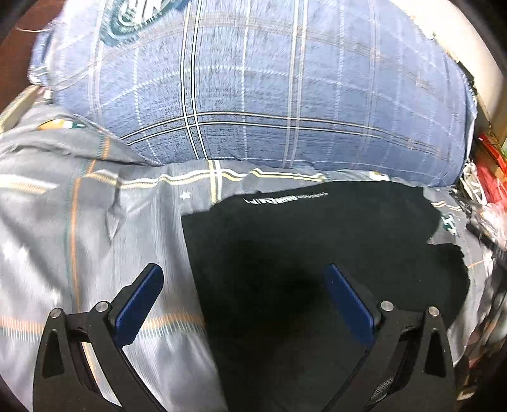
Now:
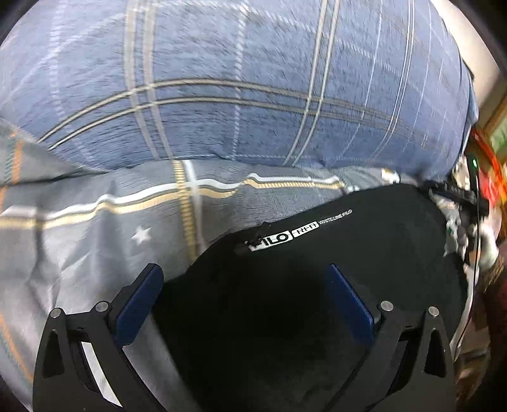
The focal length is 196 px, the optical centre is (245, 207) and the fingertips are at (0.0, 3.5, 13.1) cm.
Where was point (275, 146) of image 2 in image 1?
[272, 152]
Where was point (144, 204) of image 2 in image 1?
[188, 180]
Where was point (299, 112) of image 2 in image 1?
[283, 128]
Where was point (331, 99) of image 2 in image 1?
[306, 118]
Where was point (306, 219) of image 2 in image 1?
[288, 194]
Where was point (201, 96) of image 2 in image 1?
[223, 121]
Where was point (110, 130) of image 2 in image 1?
[170, 137]
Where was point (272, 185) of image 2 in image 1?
[270, 176]
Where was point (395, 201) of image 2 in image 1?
[376, 192]
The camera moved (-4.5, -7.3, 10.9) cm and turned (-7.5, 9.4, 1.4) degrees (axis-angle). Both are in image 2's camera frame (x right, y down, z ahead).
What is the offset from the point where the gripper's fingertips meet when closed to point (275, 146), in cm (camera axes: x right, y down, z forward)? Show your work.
Same point in image 1: (272, 152)
Lens distortion: small
Without the rotation = (272, 152) rotated by (7.5, -9.4, -1.4) degrees = (238, 123)
Shift in x = 238 − 275 = -37 px
Pixels from centre = 238 − 245 = -7 px
Depth = (focal length × move right − pixels from centre × move ahead) / shift = (196 × (-4.5) − (-7) × 10.9) / (-37) = (-882 − (-76.3)) / (-37) = -805.7 / (-37) = 21.8 cm
Right of the camera ≈ 3.5 cm
Down from the camera ≈ -7.1 cm
From the fingertips = (right, down, depth) − fingertips = (3.5, -7.1, 21.8) − (0.0, 3.5, 13.1) = (3.5, -10.6, 8.7) cm
Would the fingertips close on that exact spot? no
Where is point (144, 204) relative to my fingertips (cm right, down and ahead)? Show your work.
Same point in image 1: (188, 180)
Lens distortion: small
Without the rotation = (188, 180) rotated by (7.5, -9.4, -1.4) degrees = (148, 152)
Shift in y = 152 − 204 = -52 px
Pixels from centre = 152 − 207 = -55 px
Depth = (focal length × move down − pixels from centre × move ahead) / shift = (196 × (-7.3) − (-55) × 10.9) / (-52) = (-1430.8 − (-599.5)) / (-52) = -831.3 / (-52) = 16.0 cm
Right of the camera ≈ -9.0 cm
Down from the camera ≈ -0.3 cm
From the fingertips = (right, down, depth) − fingertips = (-9.0, -0.3, 16.0) − (0.0, 3.5, 13.1) = (-9.0, -3.8, 2.9) cm
Would the fingertips close on that exact spot? no
